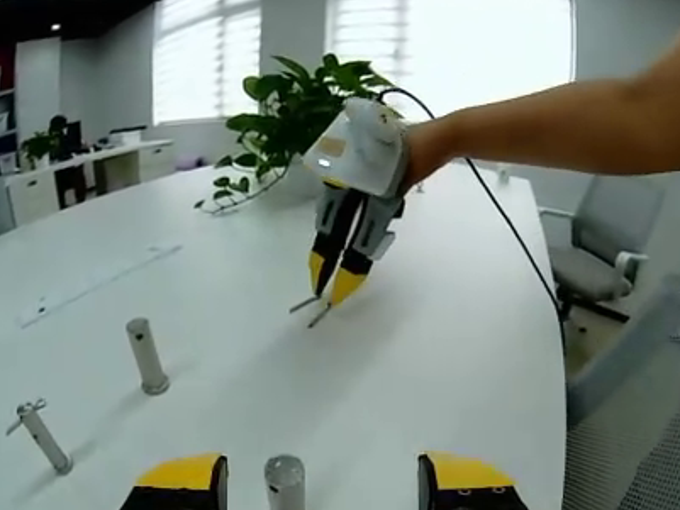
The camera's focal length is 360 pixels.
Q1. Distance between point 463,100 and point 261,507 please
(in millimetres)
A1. 2363mm

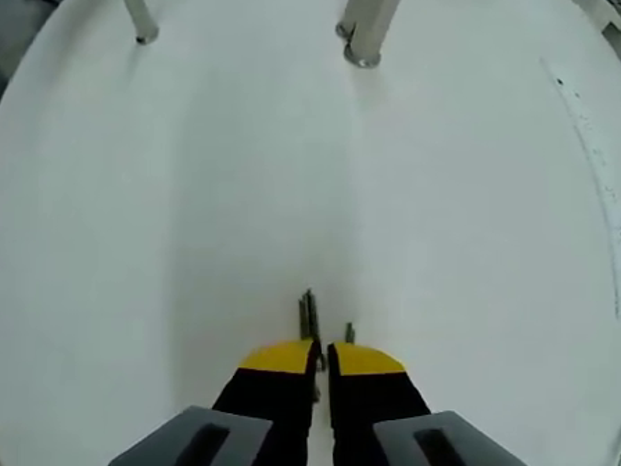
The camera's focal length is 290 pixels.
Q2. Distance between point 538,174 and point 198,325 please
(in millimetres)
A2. 239mm

